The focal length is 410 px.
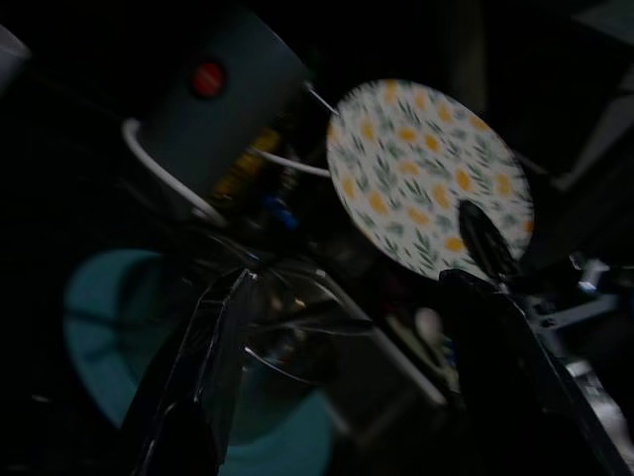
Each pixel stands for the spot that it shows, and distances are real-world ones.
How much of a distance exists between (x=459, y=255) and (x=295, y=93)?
26.7 centimetres

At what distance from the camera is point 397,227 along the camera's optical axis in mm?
291

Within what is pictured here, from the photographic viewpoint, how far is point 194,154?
0.435 metres

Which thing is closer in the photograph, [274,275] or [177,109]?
[274,275]

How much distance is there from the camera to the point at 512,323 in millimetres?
78

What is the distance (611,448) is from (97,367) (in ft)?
0.825

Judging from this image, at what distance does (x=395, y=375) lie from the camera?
787 millimetres

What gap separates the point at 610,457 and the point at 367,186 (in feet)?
0.801

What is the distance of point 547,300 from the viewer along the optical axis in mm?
293

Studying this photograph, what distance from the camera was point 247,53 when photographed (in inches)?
16.24

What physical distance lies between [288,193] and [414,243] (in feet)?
1.381

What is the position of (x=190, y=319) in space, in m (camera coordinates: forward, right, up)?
(0.083, -0.026, -0.019)

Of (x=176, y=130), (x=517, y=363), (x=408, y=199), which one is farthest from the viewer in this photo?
(x=176, y=130)

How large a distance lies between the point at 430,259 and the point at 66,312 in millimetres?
245

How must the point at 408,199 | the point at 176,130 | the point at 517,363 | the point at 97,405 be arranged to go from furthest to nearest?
the point at 176,130, the point at 408,199, the point at 97,405, the point at 517,363

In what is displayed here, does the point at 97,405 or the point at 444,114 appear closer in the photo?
the point at 97,405

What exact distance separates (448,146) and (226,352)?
32.8cm

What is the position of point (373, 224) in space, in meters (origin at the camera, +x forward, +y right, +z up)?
(0.281, 0.038, 0.003)

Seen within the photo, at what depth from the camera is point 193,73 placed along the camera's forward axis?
0.430m

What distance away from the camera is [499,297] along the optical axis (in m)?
0.086

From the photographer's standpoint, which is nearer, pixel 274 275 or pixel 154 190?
pixel 274 275

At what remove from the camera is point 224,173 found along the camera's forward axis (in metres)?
0.473

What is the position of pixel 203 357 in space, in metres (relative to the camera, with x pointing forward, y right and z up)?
(0.072, -0.021, -0.023)
